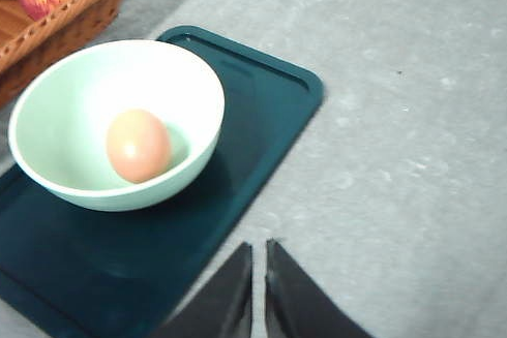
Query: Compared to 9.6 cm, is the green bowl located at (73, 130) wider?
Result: Yes
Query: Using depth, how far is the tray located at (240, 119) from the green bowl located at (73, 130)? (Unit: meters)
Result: 0.123 m or so.
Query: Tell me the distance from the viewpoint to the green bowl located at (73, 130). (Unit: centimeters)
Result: Close to 32.7 cm.
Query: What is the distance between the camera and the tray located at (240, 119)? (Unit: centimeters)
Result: Looks like 37.2 cm.
